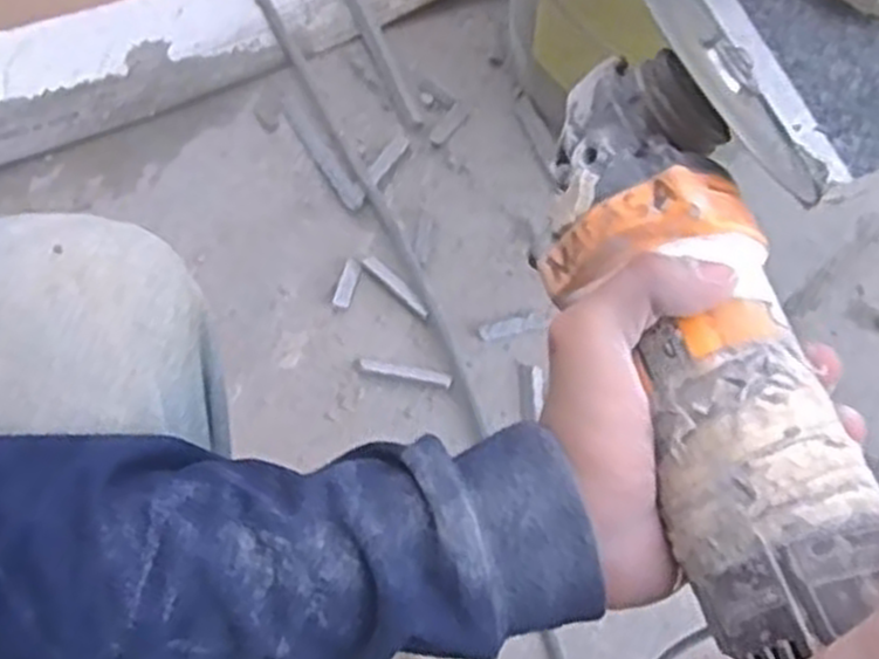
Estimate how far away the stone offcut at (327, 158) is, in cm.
74.1
